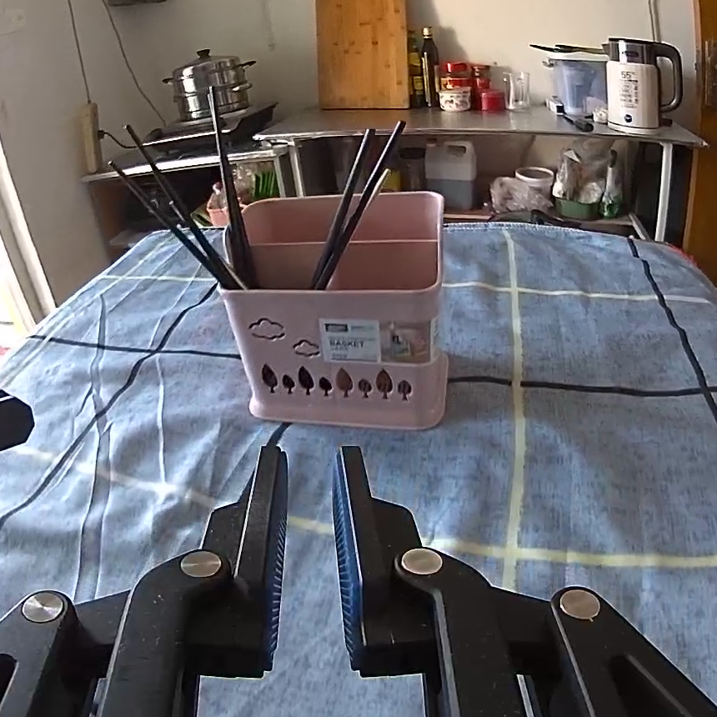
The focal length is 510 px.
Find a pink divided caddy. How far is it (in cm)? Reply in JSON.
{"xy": [352, 352], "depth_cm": 33.7}
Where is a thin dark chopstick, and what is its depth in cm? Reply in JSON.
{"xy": [352, 228], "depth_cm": 28.8}
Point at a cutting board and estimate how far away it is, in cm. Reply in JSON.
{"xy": [361, 17], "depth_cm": 142.1}
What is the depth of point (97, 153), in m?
1.553
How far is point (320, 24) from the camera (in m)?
1.482
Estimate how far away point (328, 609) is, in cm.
24.5
